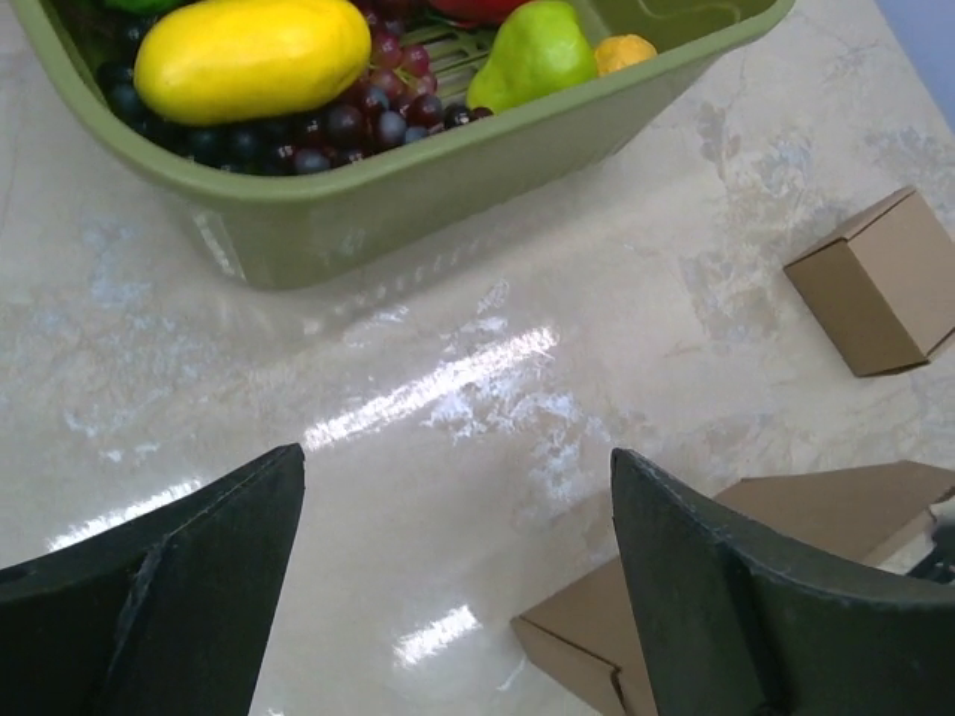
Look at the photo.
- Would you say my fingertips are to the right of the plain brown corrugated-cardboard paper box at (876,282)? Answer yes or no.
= no
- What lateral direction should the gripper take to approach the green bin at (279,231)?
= left
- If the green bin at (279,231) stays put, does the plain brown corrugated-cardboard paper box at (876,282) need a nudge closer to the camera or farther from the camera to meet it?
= closer
